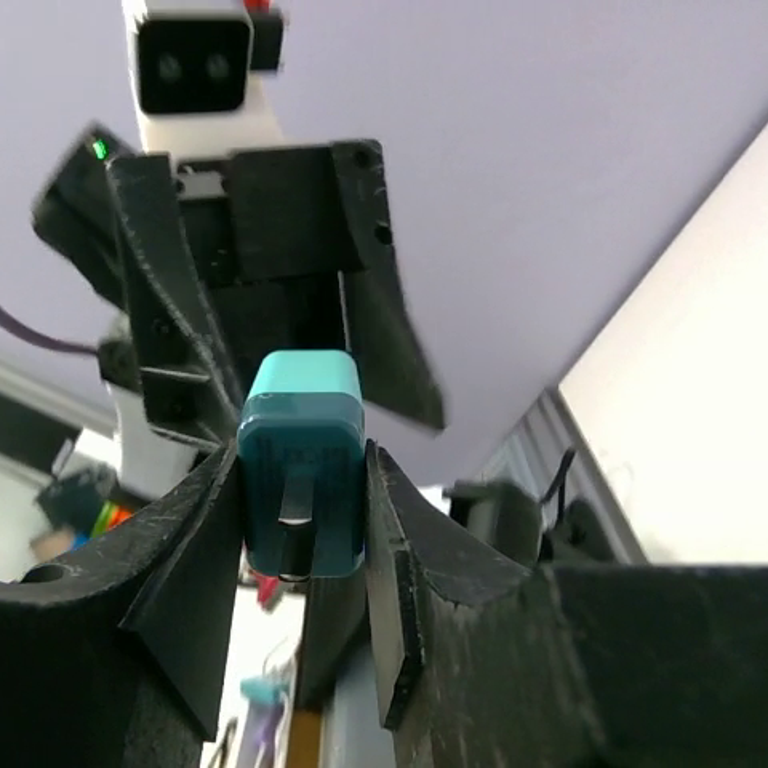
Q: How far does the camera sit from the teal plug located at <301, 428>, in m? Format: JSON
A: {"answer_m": 0.13}
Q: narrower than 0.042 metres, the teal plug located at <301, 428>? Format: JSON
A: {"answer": true}
